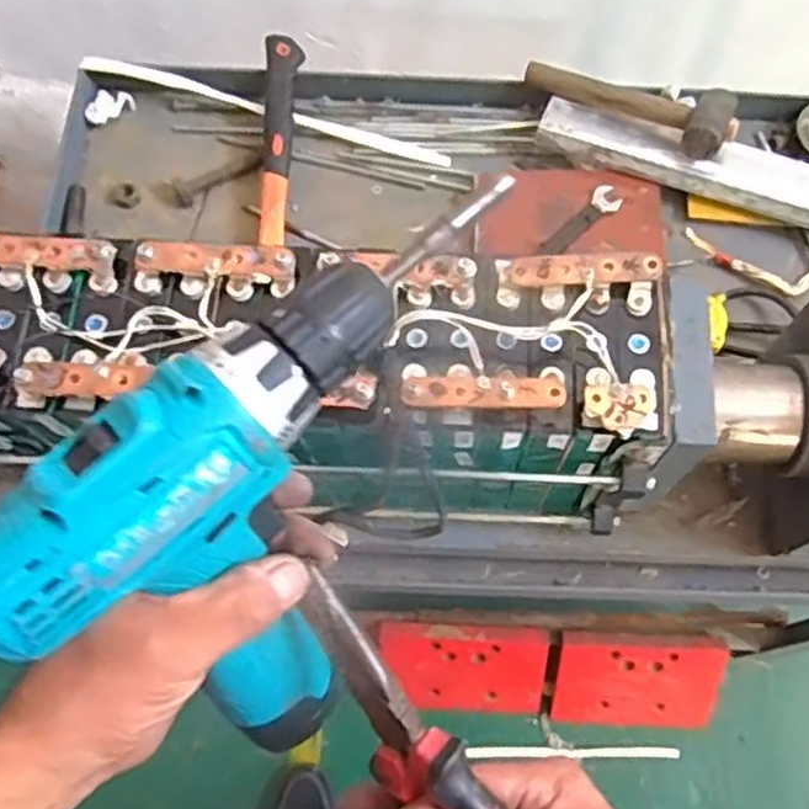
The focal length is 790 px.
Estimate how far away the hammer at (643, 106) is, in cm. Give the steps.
Edges: (524, 82), (735, 115)
True span across the line of sight ≈ 24.6 cm
Span in the image = sqrt((735 - 524)^2 + (115 - 82)^2) = 214 px
Distance = focal length * true span / span in the image = 790 * 24.6 / 214 = 90.8 cm
